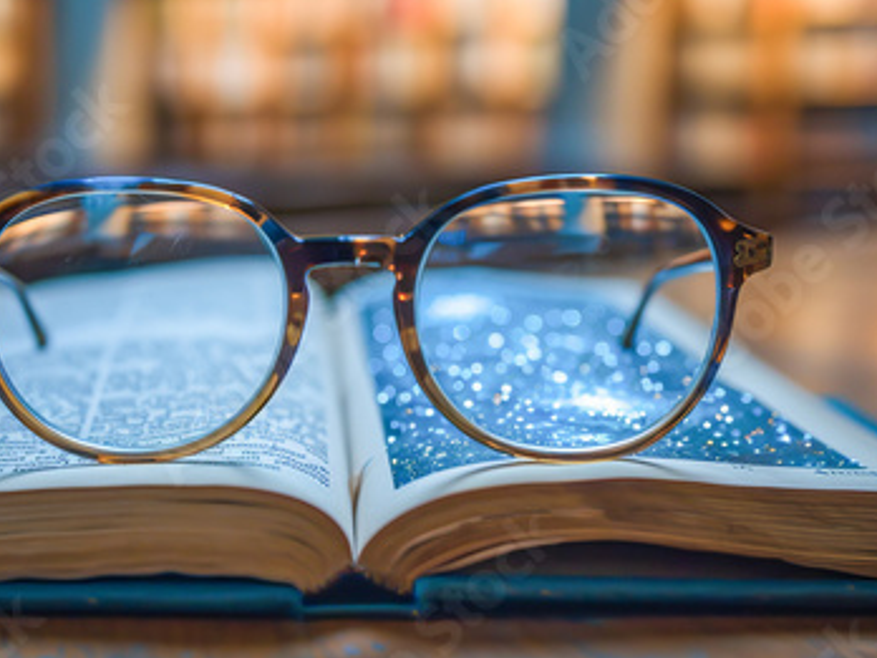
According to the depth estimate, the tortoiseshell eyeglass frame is 10.0 inches from the camera.
